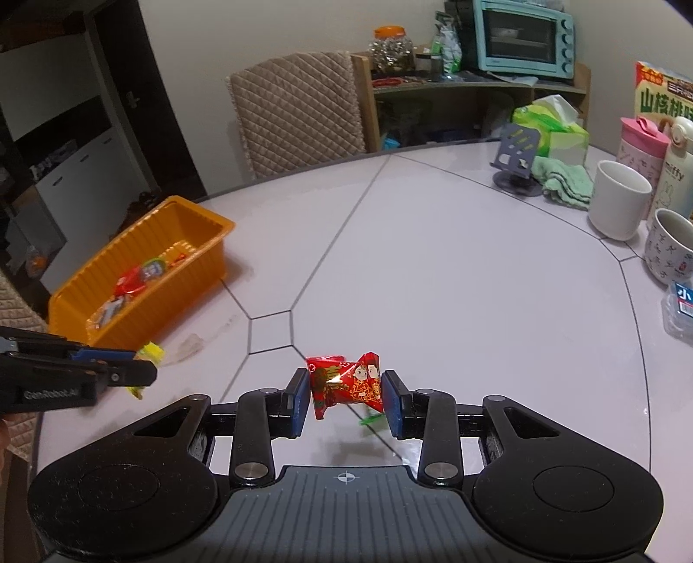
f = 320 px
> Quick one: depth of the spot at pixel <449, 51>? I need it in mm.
897 millimeters
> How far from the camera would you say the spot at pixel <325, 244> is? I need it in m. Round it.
0.40 meters
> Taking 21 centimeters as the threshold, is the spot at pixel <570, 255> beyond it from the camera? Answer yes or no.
yes
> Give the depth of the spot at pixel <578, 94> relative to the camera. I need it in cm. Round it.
83 centimeters
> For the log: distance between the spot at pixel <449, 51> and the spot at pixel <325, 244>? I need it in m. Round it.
1.07 meters
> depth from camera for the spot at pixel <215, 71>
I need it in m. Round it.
0.98 meters
